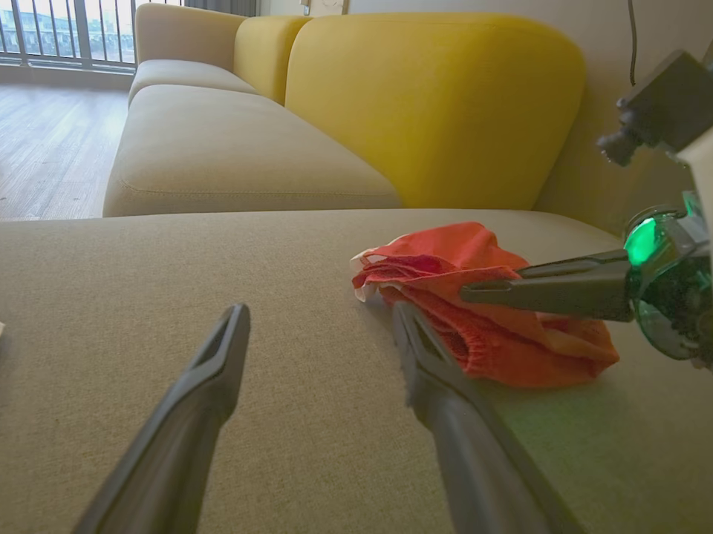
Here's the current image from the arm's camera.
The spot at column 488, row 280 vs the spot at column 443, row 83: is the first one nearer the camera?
yep
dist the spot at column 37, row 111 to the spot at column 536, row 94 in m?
around 2.761 metres
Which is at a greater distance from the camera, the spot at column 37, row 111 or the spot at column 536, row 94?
the spot at column 37, row 111
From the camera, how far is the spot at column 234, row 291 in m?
around 0.293 metres
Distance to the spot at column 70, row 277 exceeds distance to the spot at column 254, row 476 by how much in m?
around 0.092 metres
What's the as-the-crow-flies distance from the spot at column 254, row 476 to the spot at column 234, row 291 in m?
around 0.154 metres
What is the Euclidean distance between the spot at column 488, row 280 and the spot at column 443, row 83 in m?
around 0.636 metres
